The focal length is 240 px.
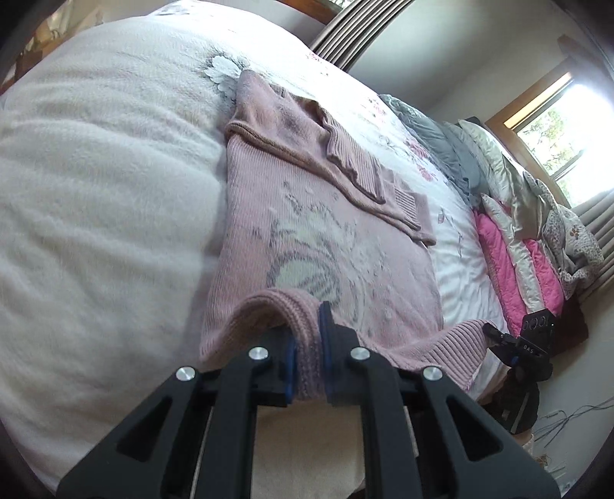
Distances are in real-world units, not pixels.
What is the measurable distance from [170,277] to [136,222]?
0.153 feet

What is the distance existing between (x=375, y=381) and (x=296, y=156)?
0.278 metres

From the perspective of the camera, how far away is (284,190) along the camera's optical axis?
0.247 m

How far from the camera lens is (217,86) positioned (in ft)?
0.842

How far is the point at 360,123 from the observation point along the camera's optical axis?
0.587m

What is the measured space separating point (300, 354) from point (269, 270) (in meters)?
0.102

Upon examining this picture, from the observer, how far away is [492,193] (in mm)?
904

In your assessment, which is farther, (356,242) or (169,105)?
(356,242)

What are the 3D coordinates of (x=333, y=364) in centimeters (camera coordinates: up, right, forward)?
(-4.0, 0.9, 7.7)

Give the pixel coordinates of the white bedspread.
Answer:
(96, 191)

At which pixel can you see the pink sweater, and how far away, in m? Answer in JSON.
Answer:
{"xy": [326, 238], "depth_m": 0.255}

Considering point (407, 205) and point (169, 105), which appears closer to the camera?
point (169, 105)

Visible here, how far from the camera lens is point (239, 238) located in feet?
0.572

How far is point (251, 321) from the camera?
0.112 meters

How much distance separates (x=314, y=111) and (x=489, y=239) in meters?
0.964

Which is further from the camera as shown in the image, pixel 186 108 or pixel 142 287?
pixel 186 108

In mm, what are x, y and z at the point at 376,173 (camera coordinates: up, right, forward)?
(158, 136, 441)

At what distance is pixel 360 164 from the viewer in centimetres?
40.8

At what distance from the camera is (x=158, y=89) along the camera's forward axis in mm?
188
